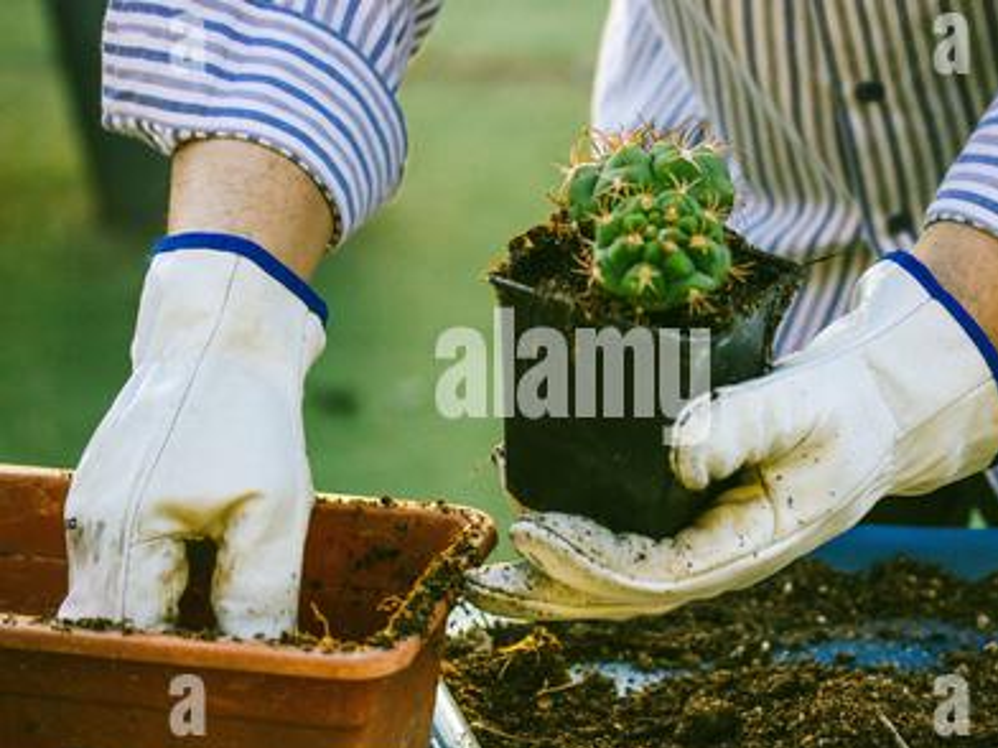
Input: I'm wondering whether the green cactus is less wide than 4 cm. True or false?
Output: false
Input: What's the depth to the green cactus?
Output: 108.3 cm
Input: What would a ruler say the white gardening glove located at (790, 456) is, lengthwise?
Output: 23.0 cm
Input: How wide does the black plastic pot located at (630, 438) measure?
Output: 12.5 cm
